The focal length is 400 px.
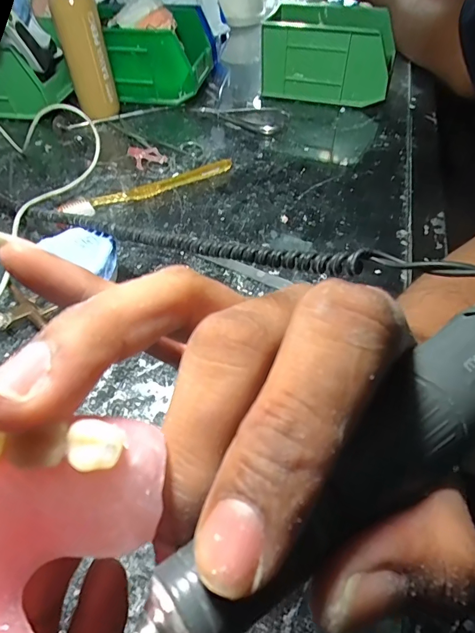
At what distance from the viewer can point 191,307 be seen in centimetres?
10.0

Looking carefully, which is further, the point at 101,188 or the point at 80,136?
the point at 80,136

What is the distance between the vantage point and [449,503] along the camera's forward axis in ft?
0.28

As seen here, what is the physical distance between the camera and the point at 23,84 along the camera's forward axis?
1.616 feet

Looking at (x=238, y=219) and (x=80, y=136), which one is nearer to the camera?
(x=238, y=219)

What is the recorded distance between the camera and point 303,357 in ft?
0.23

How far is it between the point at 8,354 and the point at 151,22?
438mm

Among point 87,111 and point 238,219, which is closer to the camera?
point 238,219

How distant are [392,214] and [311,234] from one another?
85 millimetres

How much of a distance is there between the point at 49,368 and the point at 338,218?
35.3cm

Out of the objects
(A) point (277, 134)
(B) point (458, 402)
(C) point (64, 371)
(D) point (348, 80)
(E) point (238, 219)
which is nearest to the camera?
(C) point (64, 371)

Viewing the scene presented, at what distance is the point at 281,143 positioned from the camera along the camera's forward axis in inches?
18.86

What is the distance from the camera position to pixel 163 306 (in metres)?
0.09

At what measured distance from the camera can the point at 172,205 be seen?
0.40m

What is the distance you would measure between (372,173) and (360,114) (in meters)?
0.14

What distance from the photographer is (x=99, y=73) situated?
484 millimetres

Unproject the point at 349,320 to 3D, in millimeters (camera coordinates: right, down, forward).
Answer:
(19, 1, 70)

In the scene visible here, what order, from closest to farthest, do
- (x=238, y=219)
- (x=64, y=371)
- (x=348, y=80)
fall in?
(x=64, y=371) → (x=238, y=219) → (x=348, y=80)

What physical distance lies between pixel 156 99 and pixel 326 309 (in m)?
0.57

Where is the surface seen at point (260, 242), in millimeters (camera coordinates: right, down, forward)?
(21, -67, 366)

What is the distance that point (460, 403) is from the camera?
0.302 ft

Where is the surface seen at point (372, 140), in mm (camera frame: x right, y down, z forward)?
(165, -215, 492)

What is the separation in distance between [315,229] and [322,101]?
273mm
